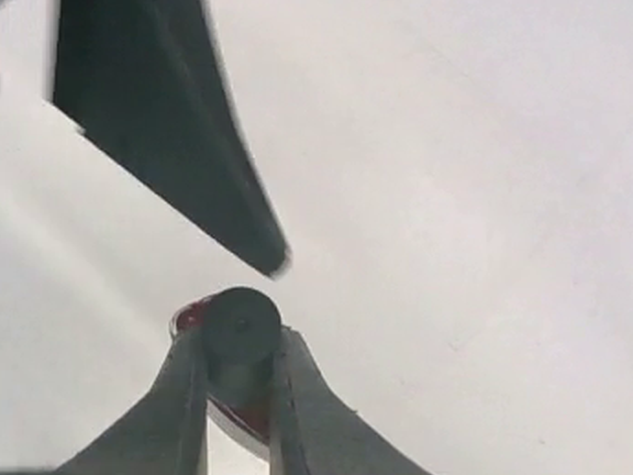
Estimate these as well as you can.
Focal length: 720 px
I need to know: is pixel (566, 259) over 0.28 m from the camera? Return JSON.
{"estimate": true}
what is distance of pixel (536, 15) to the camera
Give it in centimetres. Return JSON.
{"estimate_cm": 60.0}
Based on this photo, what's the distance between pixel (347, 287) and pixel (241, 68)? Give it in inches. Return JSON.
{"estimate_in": 7.2}
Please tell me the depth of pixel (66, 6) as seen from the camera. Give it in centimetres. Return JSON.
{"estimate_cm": 15.2}
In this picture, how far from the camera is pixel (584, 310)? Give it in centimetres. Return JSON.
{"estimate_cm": 51.7}
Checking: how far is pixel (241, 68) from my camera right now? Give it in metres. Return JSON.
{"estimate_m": 0.538}
